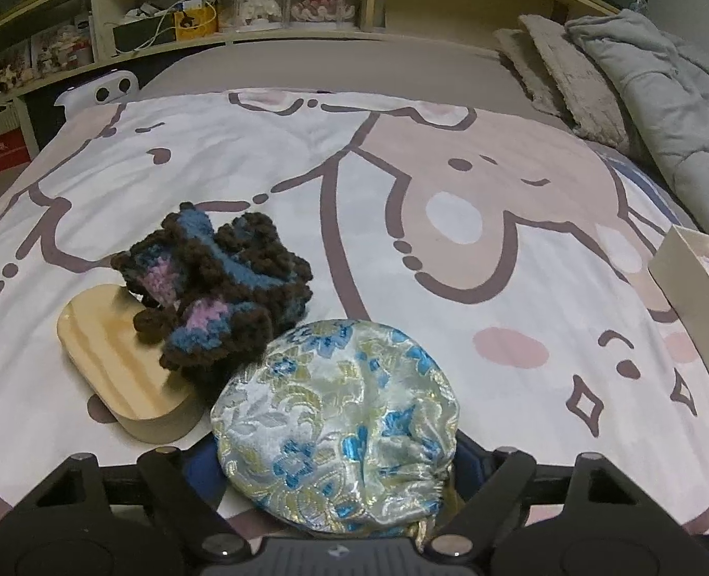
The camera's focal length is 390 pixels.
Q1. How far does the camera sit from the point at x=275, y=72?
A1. I'd estimate 57.3 centimetres.

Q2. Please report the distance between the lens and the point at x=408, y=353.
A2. Looks like 13.9 centimetres.

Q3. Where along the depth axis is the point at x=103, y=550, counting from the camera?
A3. Roughly 4.5 centimetres.

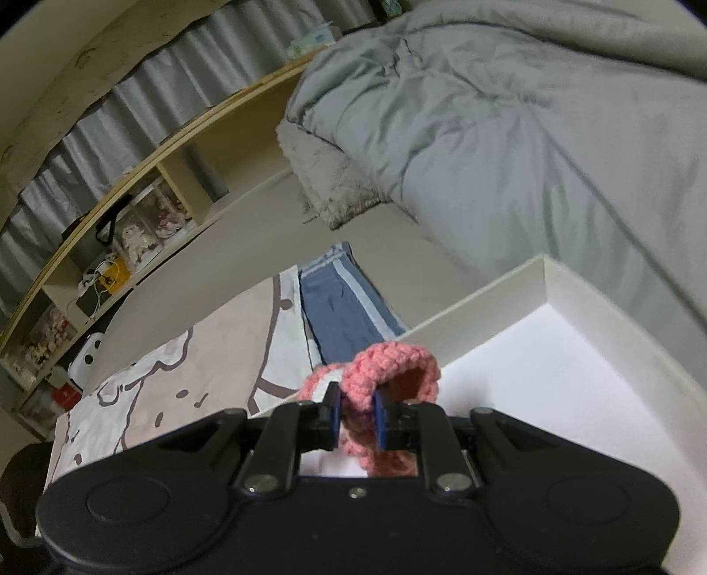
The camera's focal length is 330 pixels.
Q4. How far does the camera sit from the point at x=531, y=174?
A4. I'd estimate 24.4 centimetres.

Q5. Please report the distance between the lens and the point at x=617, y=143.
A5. Looks like 16.5 centimetres.

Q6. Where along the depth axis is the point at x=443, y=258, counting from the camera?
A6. Roughly 39.3 centimetres.

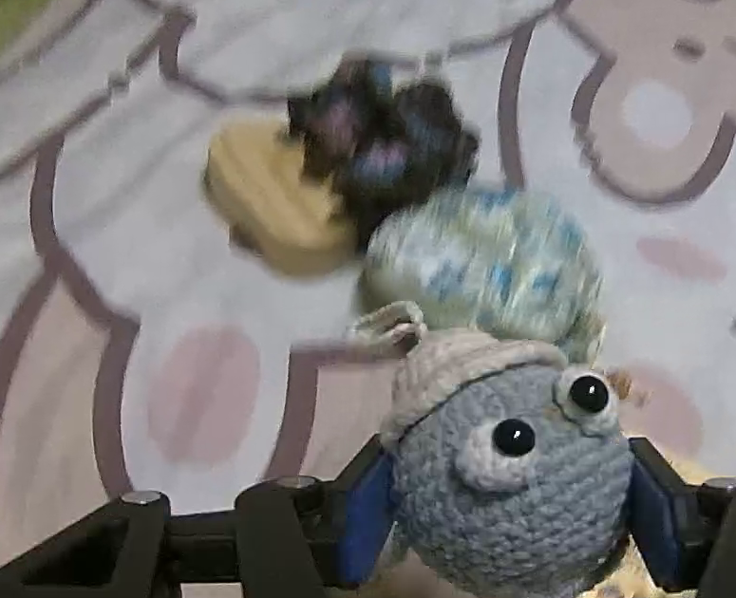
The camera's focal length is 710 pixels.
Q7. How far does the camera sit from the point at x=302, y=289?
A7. I'd estimate 29.9 centimetres.

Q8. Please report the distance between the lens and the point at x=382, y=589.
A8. Looks like 21.7 centimetres.

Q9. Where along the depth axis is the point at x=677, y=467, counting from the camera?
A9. Roughly 25.0 centimetres.

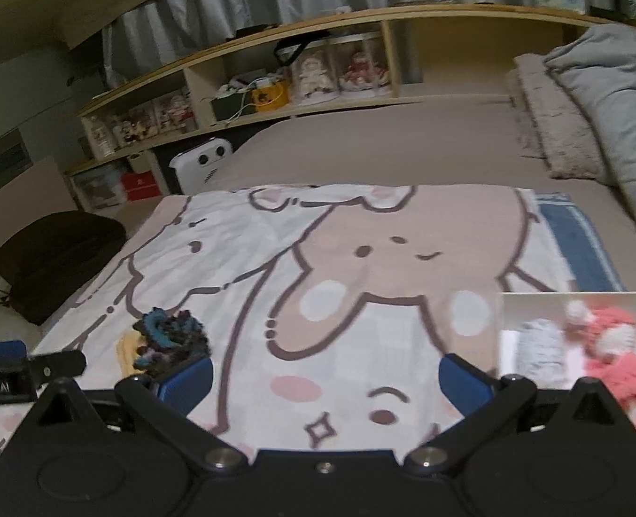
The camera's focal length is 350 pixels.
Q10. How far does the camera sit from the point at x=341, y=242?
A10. I'd estimate 48.1 centimetres.

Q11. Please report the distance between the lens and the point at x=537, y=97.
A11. Looks like 60.6 centimetres.

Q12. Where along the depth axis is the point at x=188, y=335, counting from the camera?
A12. Roughly 34.3 centimetres.

